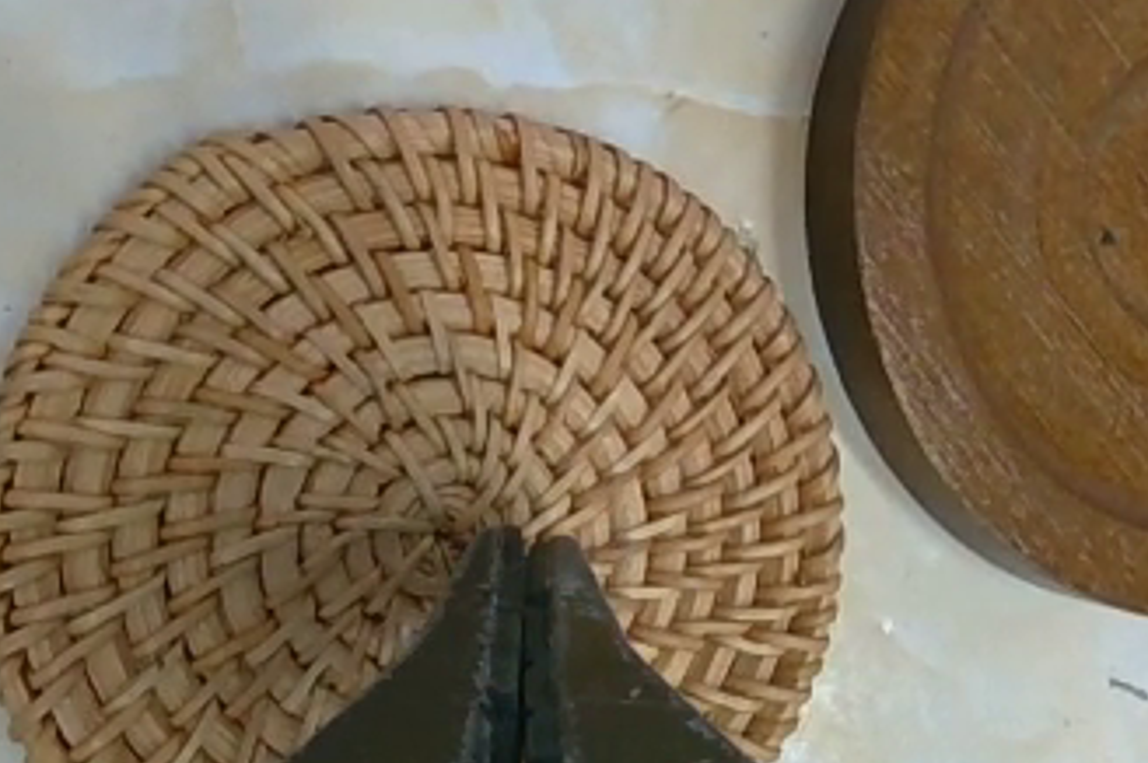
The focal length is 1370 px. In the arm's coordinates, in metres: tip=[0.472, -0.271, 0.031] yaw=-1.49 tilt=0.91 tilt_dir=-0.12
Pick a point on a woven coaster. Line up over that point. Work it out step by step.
Woven coaster: at (358, 341)
Going straight down, the gripper lands at: (507, 563)
Error right in the image: about -0.018 m
Error up in the image: about 0.026 m
Image right, in the arm's axes = (cos(yaw), sin(yaw)) = (cos(-1.49), sin(-1.49)) = (0.081, -0.997)
Image up, in the arm's axes = (-sin(yaw), cos(yaw)) = (0.997, 0.081)
Move = error right * image right + error up * image up = -0.018 * (0.081, -0.997) + 0.026 * (0.997, 0.081) = (0.024, 0.020) m
Target = tip + move = (0.472, -0.271) + (0.024, 0.020) = (0.496, -0.251) m
Distance to move = sqrt(0.024^2 + 0.020^2) = 0.031 m
Lined up already (within 0.02 m)? 0.031 >= 0.02, so no
